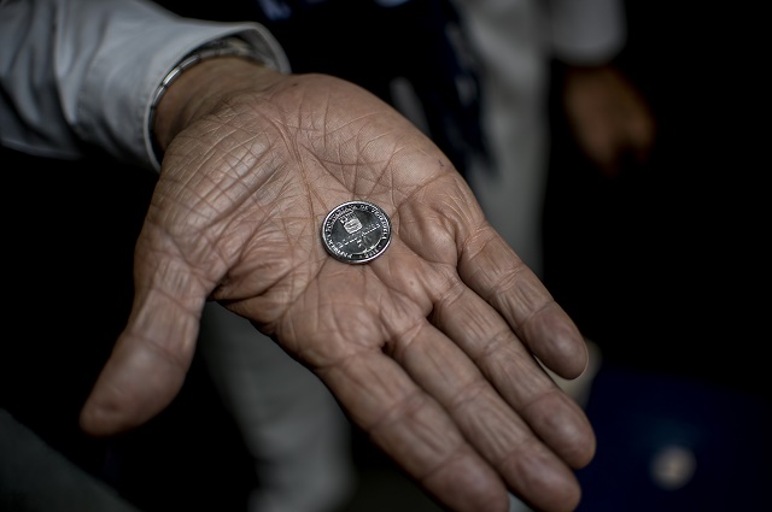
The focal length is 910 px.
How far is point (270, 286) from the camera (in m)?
0.303
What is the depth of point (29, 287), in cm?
35.3
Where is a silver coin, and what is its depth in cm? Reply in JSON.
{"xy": [356, 231], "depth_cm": 31.5}
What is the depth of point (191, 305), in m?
0.283
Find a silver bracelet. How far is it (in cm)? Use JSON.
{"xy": [191, 62], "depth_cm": 35.5}
